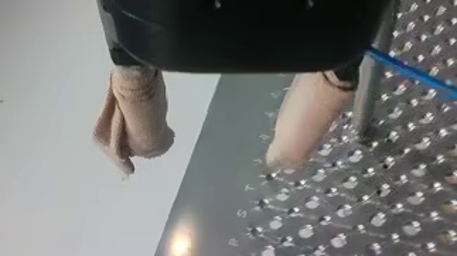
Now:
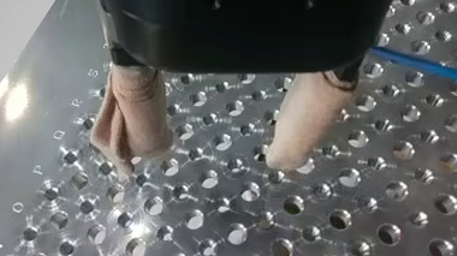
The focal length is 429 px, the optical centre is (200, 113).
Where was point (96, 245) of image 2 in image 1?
out of view
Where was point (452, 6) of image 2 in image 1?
out of view
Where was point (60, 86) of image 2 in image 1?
[215, 227]
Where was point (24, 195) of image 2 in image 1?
out of view
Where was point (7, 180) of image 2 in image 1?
out of view
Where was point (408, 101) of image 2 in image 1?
out of view
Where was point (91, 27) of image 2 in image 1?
[230, 169]
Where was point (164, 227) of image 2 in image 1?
out of view
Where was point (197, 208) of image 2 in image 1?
out of view
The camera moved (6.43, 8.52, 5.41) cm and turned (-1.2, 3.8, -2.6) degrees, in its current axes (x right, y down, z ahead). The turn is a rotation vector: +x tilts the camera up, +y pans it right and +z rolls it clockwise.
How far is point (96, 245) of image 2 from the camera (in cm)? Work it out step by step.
Match in image 1: out of view, so can't triangulate
Estimated depth ≈ 19.1 cm
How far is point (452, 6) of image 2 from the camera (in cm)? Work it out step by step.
Match in image 1: out of view, so can't triangulate
Estimated depth ≈ 23.2 cm
